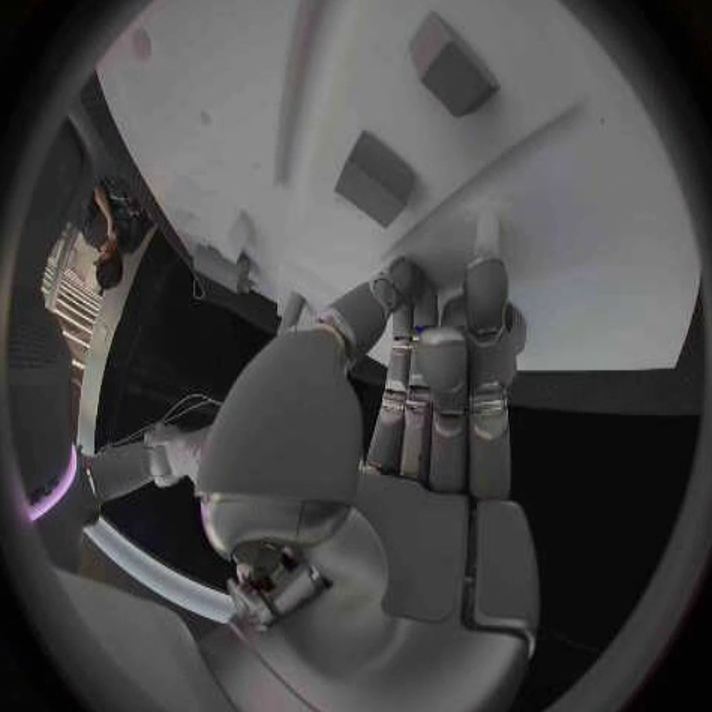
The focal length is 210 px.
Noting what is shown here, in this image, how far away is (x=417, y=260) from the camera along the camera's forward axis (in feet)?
0.339

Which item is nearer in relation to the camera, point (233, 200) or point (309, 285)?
point (233, 200)

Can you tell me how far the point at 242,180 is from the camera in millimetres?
94

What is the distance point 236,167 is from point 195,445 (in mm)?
370

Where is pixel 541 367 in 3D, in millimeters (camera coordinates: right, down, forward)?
(155, 8, 127)

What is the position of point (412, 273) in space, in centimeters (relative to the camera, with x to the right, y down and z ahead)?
(3.0, -3.5, 10.3)

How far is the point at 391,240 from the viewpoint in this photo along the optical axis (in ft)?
0.307

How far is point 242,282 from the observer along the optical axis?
0.202 m

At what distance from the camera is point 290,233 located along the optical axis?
5.07 inches

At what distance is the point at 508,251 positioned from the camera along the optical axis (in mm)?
71

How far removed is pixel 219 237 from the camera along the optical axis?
127mm

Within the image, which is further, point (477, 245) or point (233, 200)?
point (233, 200)

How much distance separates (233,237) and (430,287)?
0.478 feet

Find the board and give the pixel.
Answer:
(597, 221)

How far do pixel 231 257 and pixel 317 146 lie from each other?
144mm

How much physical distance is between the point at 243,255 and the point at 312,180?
0.151 meters

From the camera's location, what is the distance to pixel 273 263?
18.0 cm

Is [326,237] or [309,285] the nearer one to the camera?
[326,237]
